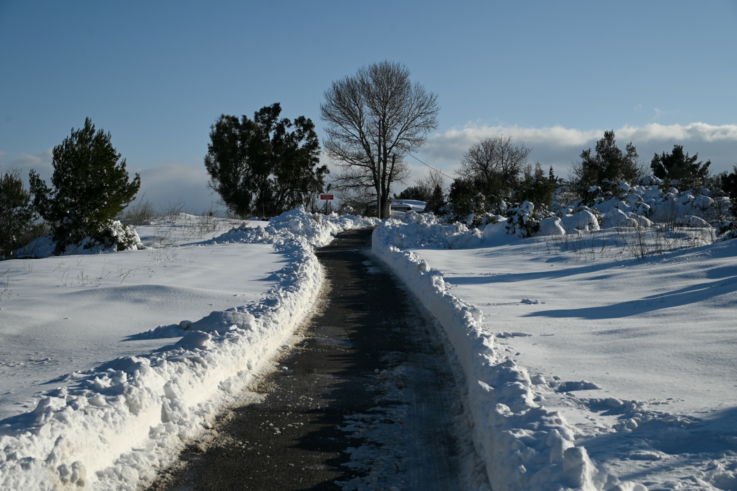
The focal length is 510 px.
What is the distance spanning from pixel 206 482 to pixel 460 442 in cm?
209

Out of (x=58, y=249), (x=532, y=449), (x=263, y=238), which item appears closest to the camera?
(x=532, y=449)

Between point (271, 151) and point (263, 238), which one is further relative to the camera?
point (271, 151)

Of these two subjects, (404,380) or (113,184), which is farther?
(113,184)

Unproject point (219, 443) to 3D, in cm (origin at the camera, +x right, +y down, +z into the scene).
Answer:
(-126, 167, 430)

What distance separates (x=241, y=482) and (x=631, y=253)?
13.1 meters

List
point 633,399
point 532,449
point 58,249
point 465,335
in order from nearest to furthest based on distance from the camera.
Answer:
point 532,449 → point 633,399 → point 465,335 → point 58,249

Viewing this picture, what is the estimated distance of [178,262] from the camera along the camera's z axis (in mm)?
13734

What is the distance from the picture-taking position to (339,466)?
394 centimetres

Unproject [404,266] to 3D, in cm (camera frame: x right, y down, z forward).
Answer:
(96, 55, 1363)

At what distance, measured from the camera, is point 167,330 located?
6703 mm

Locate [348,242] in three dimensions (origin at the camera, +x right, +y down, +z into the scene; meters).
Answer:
(-0.96, -0.12, 24.05)

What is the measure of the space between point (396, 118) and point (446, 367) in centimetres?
4160

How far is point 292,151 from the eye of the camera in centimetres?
4484

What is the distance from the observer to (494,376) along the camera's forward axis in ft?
15.9

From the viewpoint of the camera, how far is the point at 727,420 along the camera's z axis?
12.1ft

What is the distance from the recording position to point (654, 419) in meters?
3.85

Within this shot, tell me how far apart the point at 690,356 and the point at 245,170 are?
42025 mm

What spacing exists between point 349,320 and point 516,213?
13.3m

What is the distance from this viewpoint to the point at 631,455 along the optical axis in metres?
3.32

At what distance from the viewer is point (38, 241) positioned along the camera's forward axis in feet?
60.2

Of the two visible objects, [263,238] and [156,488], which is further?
[263,238]

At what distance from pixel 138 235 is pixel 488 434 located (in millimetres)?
18210
